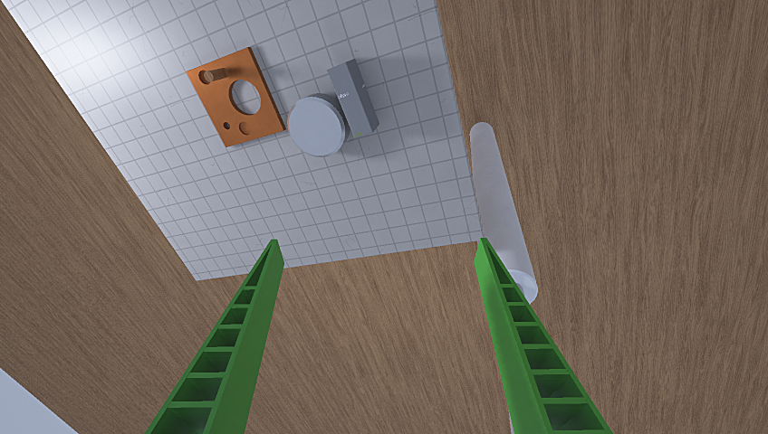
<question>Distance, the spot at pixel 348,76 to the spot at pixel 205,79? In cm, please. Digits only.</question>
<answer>23.5</answer>
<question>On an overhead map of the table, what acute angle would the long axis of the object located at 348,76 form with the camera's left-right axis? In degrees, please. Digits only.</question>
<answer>69</answer>
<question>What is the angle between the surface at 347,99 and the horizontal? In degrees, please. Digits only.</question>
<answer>0</answer>
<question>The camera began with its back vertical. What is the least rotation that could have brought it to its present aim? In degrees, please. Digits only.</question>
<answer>58</answer>
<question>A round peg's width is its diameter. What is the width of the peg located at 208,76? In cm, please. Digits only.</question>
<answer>1.3</answer>
